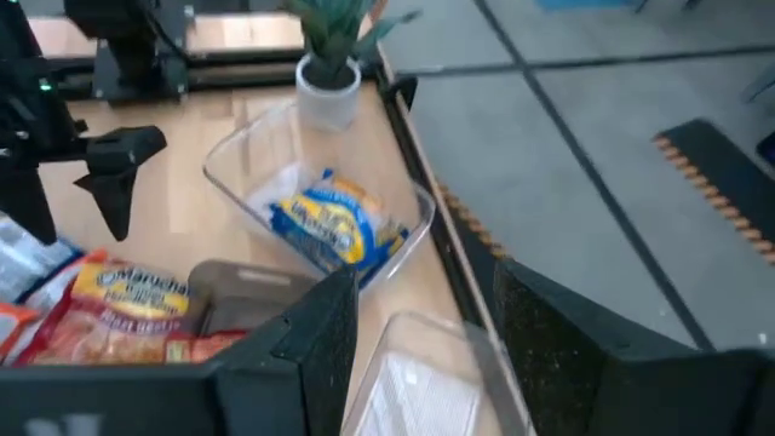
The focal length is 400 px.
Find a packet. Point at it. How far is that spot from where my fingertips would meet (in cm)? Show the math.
Where the fingertips would meet: at (427, 282), depth ≈ 10.9 cm
Packet: at (332, 222), depth ≈ 44.4 cm
Ahead = object depth − fingertip depth = 44.4 − 10.9 = 33.5 cm
Right of the fingertips ≈ -7.4 cm
Down from the fingertips ≈ -1.1 cm
Straight-line distance = √(ahead² + right² + down²) = √(33.5² + (-7.4)² + (-1.1)²) = 34.3 cm
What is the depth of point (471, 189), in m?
1.63
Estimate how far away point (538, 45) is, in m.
2.21
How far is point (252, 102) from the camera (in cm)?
62.0
